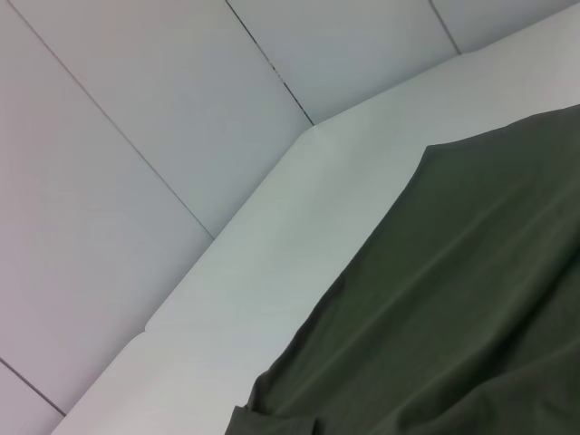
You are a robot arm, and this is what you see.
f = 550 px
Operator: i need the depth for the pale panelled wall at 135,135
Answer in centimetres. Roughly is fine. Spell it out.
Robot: ninety-seven centimetres
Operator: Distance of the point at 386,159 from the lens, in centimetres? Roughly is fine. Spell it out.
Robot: seventy-nine centimetres
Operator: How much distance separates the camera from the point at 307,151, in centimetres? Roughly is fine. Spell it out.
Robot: one hundred nine centimetres
